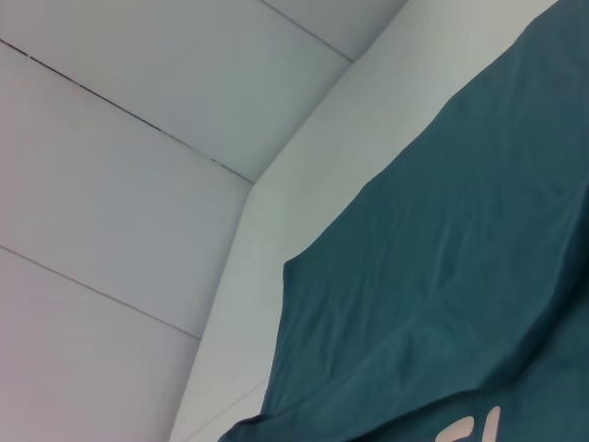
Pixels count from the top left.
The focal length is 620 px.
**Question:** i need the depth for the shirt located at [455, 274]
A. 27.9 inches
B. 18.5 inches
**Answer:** B. 18.5 inches

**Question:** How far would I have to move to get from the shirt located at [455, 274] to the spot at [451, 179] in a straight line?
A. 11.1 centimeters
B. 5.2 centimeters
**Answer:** A. 11.1 centimeters

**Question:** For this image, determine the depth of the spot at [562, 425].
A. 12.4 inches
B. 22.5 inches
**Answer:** A. 12.4 inches

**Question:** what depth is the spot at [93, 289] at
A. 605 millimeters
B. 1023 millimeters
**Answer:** B. 1023 millimeters

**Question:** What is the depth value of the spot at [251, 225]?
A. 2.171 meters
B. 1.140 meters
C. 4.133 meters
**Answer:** B. 1.140 meters

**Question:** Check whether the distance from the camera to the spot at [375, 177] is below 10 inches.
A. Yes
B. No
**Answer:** B. No

